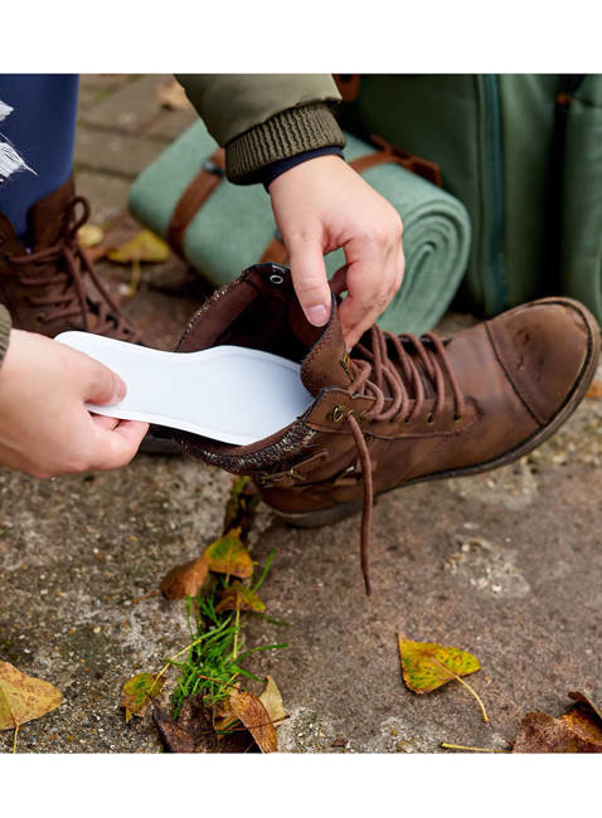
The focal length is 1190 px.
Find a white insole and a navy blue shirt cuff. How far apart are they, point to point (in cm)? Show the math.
White insole: pixel (202, 388), depth ~ 88.2 cm
Navy blue shirt cuff: pixel (295, 161), depth ~ 87.0 cm
Difference across the image ~ 17.9 cm
Depth difference = 88.2 - 87.0 = 1.2 cm
Distance = sqrt(difference across the image**2 + depth difference**2) = sqrt(17.9**2 + 1.2**2) = 17.9 cm
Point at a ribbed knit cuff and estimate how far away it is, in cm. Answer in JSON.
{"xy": [280, 141], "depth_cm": 87.4}
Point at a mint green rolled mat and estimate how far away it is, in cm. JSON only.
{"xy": [255, 227], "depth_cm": 113.6}
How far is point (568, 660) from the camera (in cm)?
89.9
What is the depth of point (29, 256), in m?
1.02
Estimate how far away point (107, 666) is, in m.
0.88
